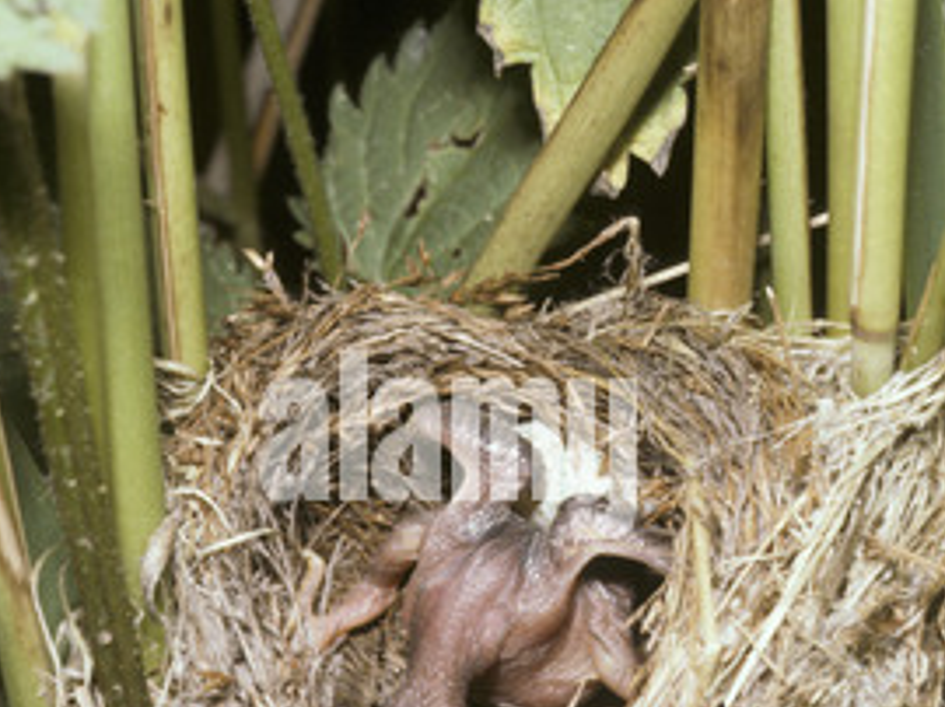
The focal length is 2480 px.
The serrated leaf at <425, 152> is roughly 4 cm across.
